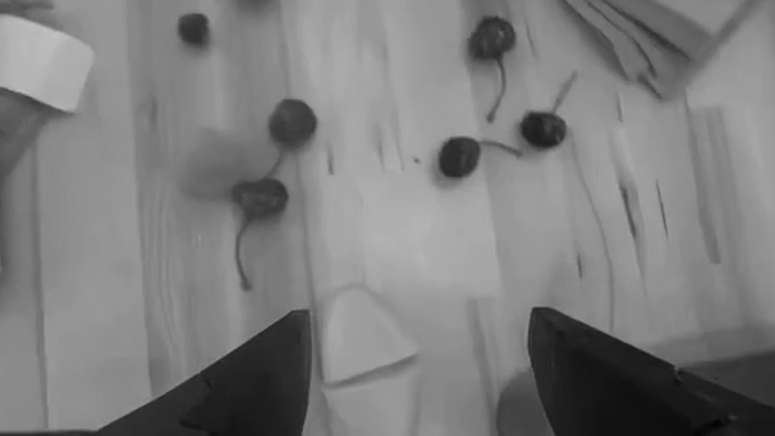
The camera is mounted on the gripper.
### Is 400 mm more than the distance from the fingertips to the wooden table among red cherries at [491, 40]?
Yes.

